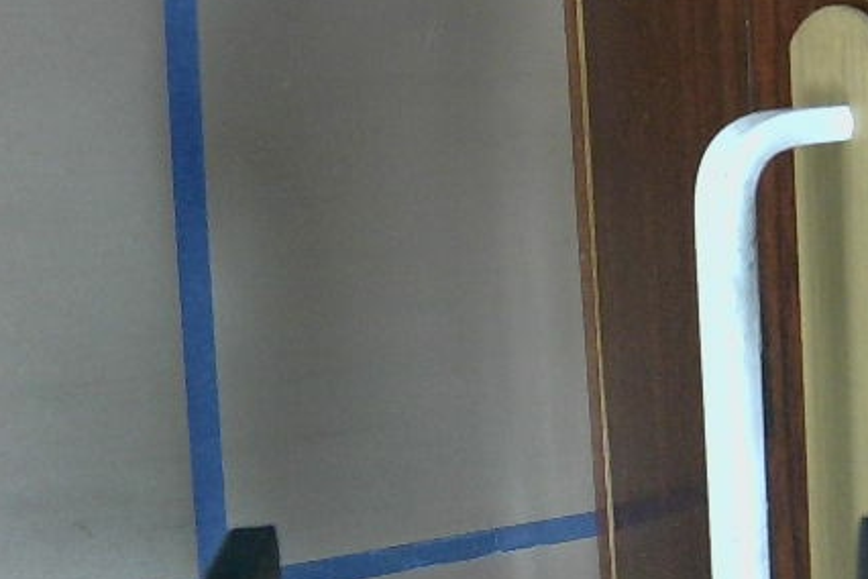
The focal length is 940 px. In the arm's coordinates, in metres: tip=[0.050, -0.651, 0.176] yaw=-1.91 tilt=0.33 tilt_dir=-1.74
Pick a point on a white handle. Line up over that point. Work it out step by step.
White handle: pixel (738, 153)
Spot straight below the gripper: (363, 342)
Offset right in the image ≈ 0.049 m
Offset up in the image ≈ 0.065 m
Image right, in the arm's axes = (cos(yaw), sin(yaw)) = (cos(-1.91), sin(-1.91)) = (-0.333, -0.943)
Image up, in the arm's axes = (-sin(yaw), cos(yaw)) = (0.943, -0.333)
Move = offset right × image right + offset up × image up = 0.049 × (-0.333, -0.943) + 0.065 × (0.943, -0.333) = (0.045, -0.068) m
New position = tip + move = (0.050, -0.651) + (0.045, -0.068) = (0.095, -0.719) m
Distance to move = √(0.045² + (-0.068)²) = 0.082 m
Lined up before moving (within 0.02 m)? 0.082 ≥ 0.02, so no
